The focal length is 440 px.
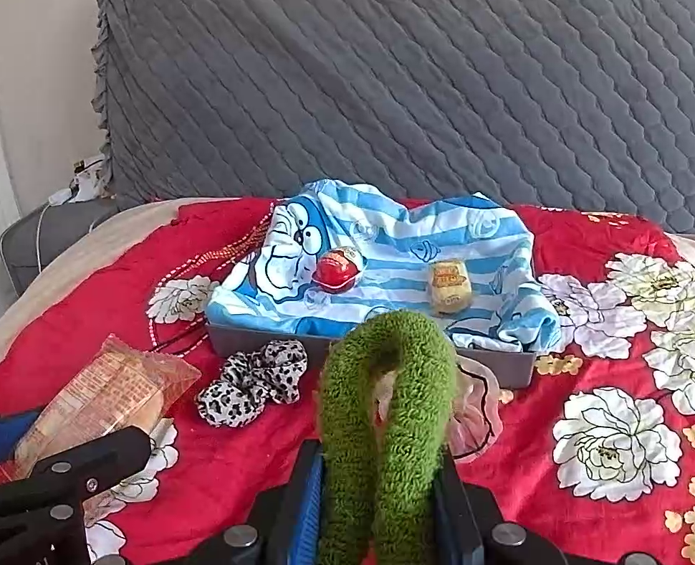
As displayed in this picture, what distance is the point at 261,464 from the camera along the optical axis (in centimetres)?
30.4

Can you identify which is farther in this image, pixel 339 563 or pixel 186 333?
pixel 186 333

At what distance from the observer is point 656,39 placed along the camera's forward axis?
553 mm

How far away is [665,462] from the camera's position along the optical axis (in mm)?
233

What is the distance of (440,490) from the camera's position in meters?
0.09

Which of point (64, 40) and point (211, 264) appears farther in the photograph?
point (64, 40)

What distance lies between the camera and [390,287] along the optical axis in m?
0.48

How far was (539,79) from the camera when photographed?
25.43 inches

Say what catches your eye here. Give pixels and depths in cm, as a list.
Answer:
- packet [108, 388]: 15.8 cm
- fuzzy green scrunchie [384, 467]: 9.3 cm

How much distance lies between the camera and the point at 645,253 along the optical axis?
48.6 cm

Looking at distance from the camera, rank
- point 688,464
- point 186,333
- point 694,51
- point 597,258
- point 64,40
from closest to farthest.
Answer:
1. point 688,464
2. point 186,333
3. point 597,258
4. point 694,51
5. point 64,40

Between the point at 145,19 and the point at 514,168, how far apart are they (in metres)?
0.80

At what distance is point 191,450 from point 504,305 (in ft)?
0.96

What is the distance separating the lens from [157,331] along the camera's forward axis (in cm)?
44.4

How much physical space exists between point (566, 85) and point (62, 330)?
0.83 meters

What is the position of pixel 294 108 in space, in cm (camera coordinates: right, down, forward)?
(-9.9, -32.1, 76.2)

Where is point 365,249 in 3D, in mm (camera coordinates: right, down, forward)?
(23, -41, 554)

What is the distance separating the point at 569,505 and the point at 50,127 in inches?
64.87
